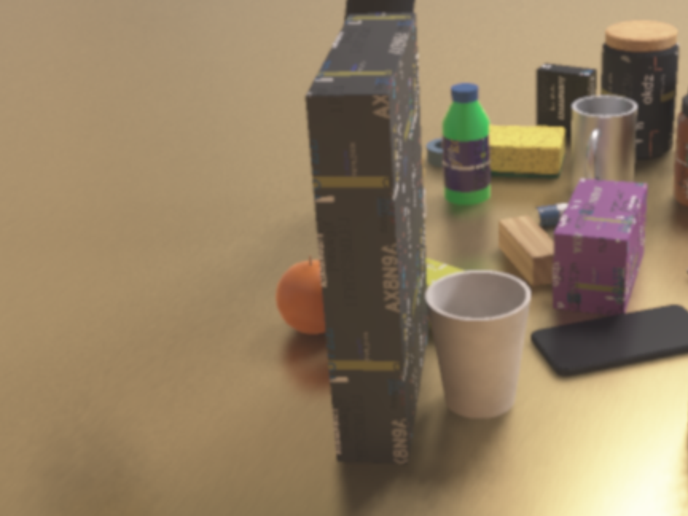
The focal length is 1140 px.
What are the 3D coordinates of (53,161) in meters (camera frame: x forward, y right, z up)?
(1.465, -0.371, 0.123)

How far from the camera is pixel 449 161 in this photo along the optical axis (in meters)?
1.245

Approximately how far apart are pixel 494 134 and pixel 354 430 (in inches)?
23.39

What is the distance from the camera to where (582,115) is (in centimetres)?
121.4

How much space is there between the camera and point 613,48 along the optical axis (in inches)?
51.21

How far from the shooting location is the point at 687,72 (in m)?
1.622

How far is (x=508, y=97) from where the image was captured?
1.573 m

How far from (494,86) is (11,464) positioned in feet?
3.160

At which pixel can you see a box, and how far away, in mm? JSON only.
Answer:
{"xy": [599, 247], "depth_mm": 994}

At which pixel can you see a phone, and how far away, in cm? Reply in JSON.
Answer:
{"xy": [617, 340], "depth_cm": 96.6}

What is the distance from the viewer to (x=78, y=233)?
1.260 meters

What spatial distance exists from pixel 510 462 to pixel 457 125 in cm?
48.3

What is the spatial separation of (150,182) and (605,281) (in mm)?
608

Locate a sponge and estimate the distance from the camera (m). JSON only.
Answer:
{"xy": [526, 152], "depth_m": 1.300}

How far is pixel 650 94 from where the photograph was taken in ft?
4.259

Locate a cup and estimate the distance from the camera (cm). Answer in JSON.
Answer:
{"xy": [478, 344], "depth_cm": 85.1}

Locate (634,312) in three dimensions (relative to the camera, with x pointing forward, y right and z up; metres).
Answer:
(1.005, 0.259, -0.049)

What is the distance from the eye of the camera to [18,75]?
5.976ft
